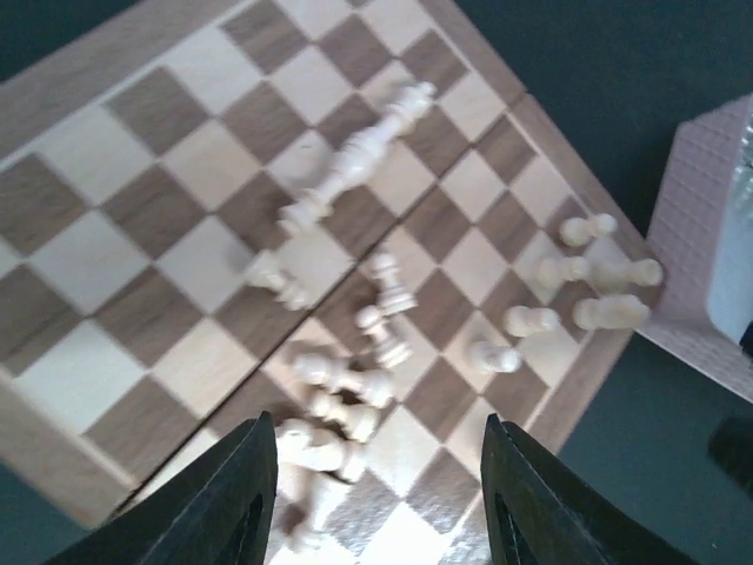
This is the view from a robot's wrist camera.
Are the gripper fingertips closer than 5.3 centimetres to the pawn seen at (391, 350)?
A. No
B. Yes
A
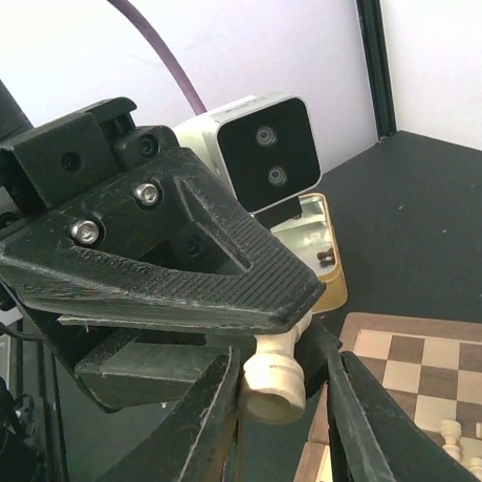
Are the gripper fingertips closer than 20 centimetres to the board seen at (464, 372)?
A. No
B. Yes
A
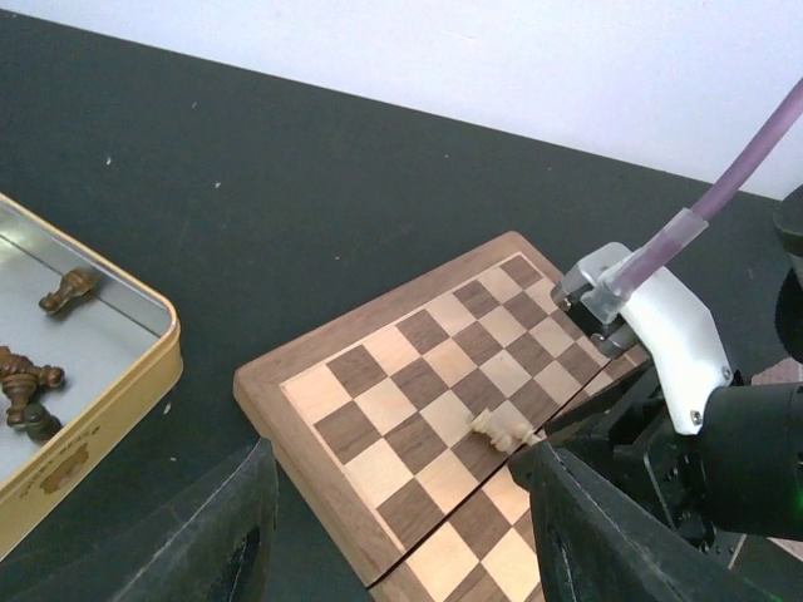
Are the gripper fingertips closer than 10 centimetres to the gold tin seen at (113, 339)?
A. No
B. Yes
A
